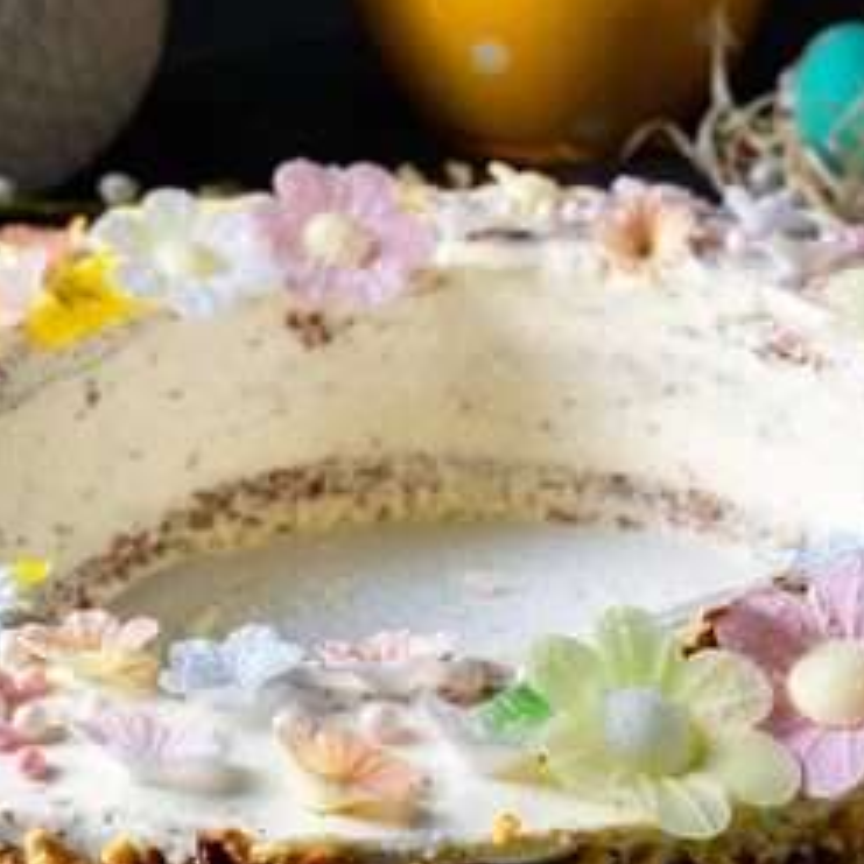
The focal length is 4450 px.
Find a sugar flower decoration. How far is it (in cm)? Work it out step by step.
Pixel: (659, 725)
Opposite edges: (526, 655), (792, 795)
Size in pixels = sqrt((792 - 526)^2 + (795 - 655)^2) = 301 px
Real size: about 4.8 cm
Distance from the camera = focal length * real size / size in pixels = 4450 * 4.8 / 301 = 71.0 cm
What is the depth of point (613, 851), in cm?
70.2
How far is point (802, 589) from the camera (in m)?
0.748
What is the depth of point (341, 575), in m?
0.904
